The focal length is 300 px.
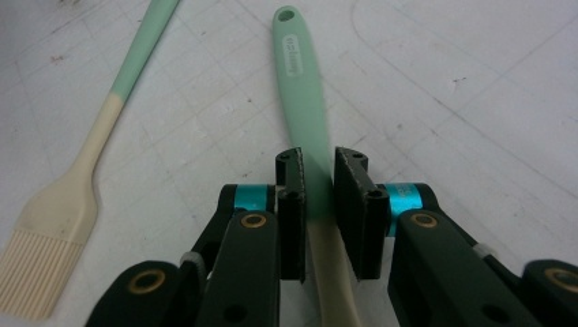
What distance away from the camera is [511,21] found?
121mm

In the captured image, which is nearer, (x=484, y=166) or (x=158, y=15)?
(x=484, y=166)

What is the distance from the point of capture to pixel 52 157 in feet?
0.471

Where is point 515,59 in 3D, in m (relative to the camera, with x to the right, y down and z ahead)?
(0.088, -0.040, 0.114)

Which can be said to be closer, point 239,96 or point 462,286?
point 462,286

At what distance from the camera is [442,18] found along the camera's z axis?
129 mm

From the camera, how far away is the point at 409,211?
2.80 inches

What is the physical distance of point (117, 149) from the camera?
13.7 cm

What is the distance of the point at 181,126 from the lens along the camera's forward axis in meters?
0.134

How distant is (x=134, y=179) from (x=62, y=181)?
3.0 centimetres

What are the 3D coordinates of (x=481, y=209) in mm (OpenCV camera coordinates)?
(62, 15, 95)

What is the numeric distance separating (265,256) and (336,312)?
1.61 inches

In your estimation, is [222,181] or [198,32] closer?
[222,181]

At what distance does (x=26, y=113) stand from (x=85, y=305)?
0.381 feet

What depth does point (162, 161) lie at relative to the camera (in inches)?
5.08

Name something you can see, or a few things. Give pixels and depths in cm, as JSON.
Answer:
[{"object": "mint-handled spatula", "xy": [304, 102], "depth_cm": 12.1}]

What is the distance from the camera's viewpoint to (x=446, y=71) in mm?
118

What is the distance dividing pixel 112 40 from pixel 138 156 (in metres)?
0.085
